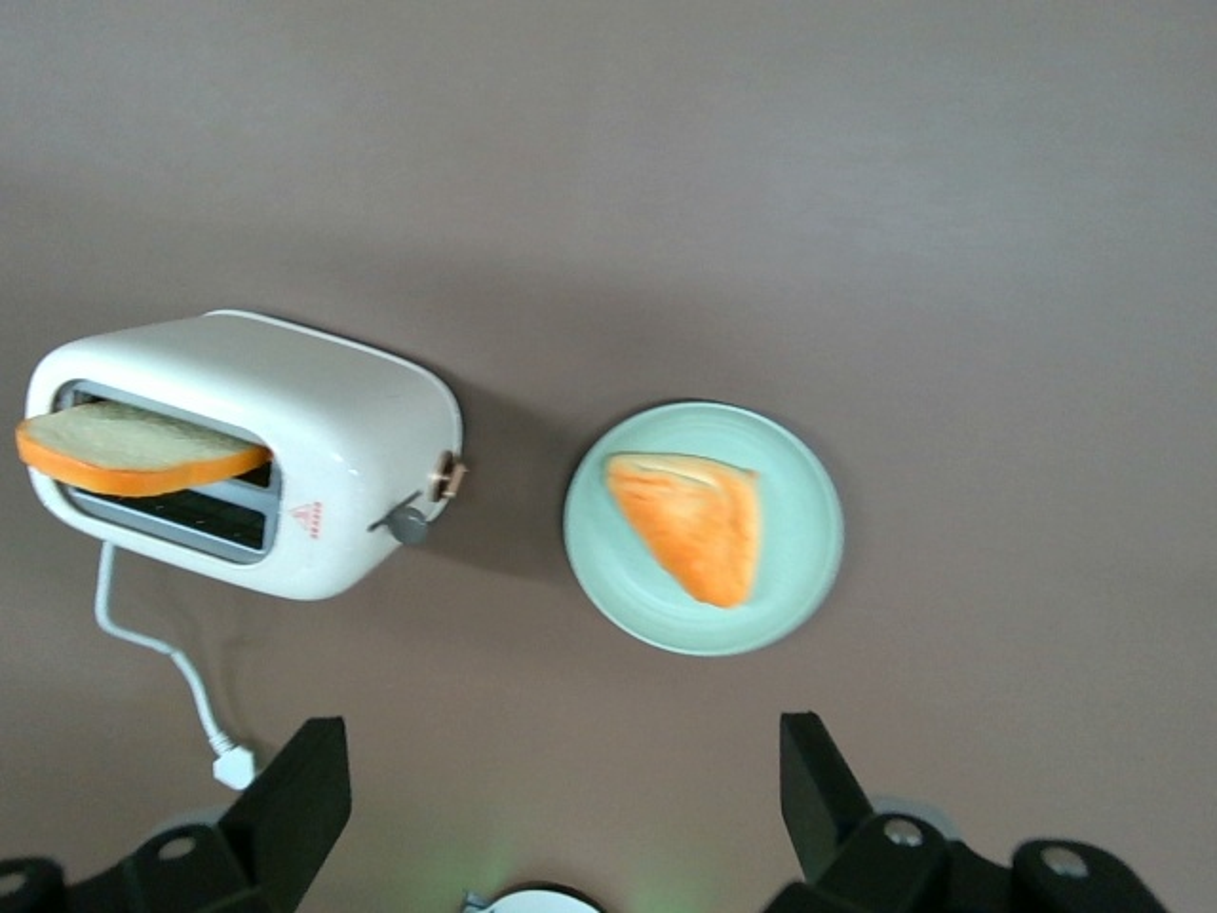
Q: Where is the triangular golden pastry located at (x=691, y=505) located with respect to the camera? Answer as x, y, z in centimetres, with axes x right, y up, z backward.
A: (5.1, -3.3, -50.9)
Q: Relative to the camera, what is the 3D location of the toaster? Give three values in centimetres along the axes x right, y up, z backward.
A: (-15.3, 1.8, -43.0)
